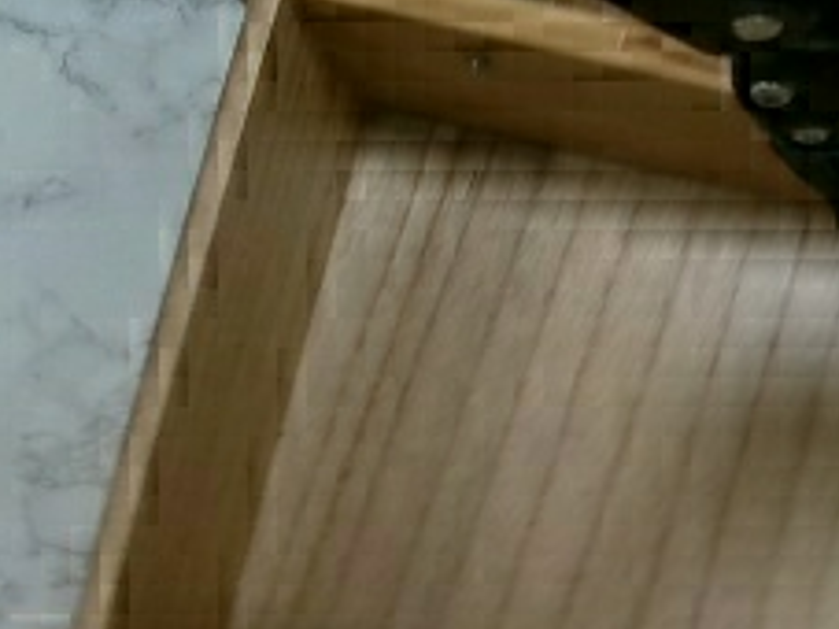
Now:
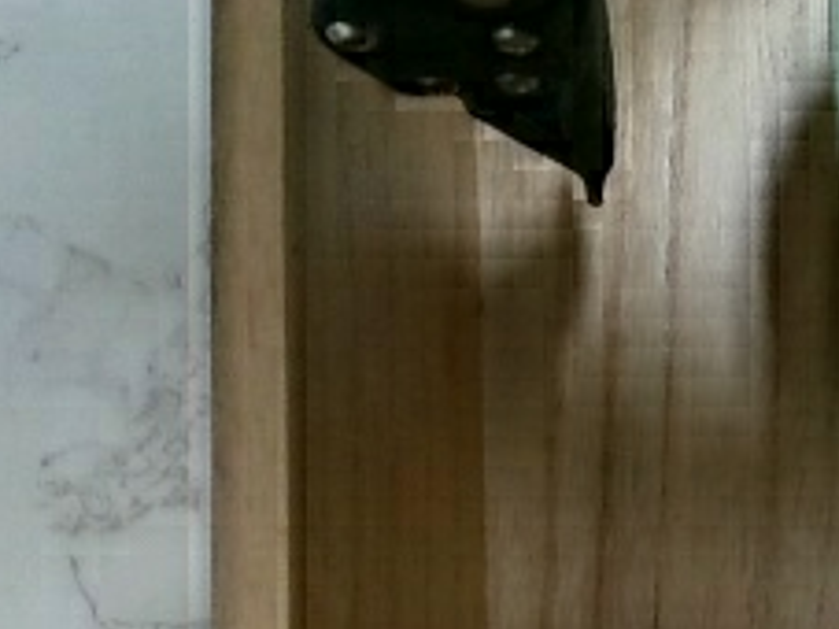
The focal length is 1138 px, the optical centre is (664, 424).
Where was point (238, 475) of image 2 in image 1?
[112, 521]
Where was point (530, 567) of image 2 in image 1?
[267, 577]
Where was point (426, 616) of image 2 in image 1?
[193, 591]
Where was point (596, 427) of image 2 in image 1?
[323, 513]
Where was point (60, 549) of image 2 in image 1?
[20, 490]
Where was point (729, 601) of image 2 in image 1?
[364, 621]
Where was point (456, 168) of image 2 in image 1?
[283, 365]
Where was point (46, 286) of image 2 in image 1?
[54, 337]
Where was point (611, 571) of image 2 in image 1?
[308, 590]
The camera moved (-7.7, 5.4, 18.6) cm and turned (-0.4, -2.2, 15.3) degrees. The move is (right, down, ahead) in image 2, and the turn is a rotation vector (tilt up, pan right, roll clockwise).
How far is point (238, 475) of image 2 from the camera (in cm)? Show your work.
In image 1: (112, 521)
Lens distortion: small
Without the rotation = (112, 521) rotated by (0.4, 2.2, -15.3) degrees = (208, 645)
Disparity in y = 645 - 475 = 170 px
Pixels from centre = 645 - 424 = 221 px
Depth = (focal length * move down - pixels from centre * move ahead) / disparity = (1138 * 5.4 - 221 * 18.6) / 170 = (6145.2 - 4110.6) / 170 = 2034.6 / 170 = 12.0 cm
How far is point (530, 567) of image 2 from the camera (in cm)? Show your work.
In image 1: (267, 577)
Lens distortion: small
Without the rotation = (267, 577) rotated by (0.4, 2.2, -15.3) degrees = (368, 660)
Disparity in x = 368 - 530 = -162 px
Pixels from centre = 368 - 664 = -296 px
Depth = (focal length * move right - pixels from centre * move ahead) / disparity = (1138 * (-7.7) - (-296) * 18.6) / (-162) = (-8762.6 - (-5505.6)) / (-162) = -3257 / (-162) = 20.1 cm
